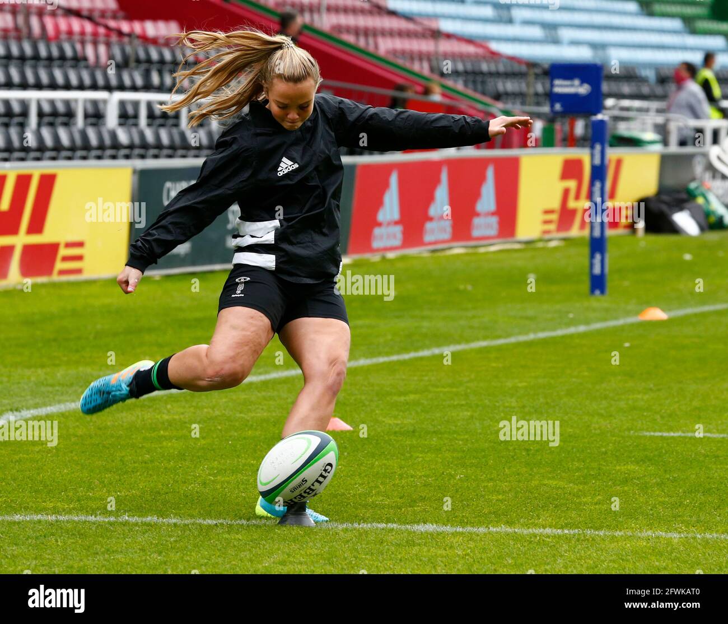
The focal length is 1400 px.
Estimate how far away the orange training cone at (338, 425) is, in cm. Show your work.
Opposite edges: (326, 427), (352, 428)
Actual size ≈ 14.2 cm
Apparent size = √((352 − 326)² + (428 − 427)²) = 26 px
Distance from the camera = focal length × actual size ÷ apparent size = 1400 × 14.2 ÷ 26 = 764.6 cm
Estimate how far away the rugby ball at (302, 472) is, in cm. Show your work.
Opposite edges: (258, 467), (336, 466)
Actual size ≈ 29.1 cm
Apparent size = √((336 − 258)² + (467 − 466)²) = 78 px
Distance from the camera = focal length × actual size ÷ apparent size = 1400 × 29.1 ÷ 78 = 522.3 cm
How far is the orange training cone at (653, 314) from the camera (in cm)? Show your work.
Opposite edges: (638, 316), (668, 315)
Actual size ≈ 26.4 cm
Apparent size = √((668 − 638)² + (316 − 315)²) = 30 px
Distance from the camera = focal length × actual size ÷ apparent size = 1400 × 26.4 ÷ 30 = 1232.0 cm
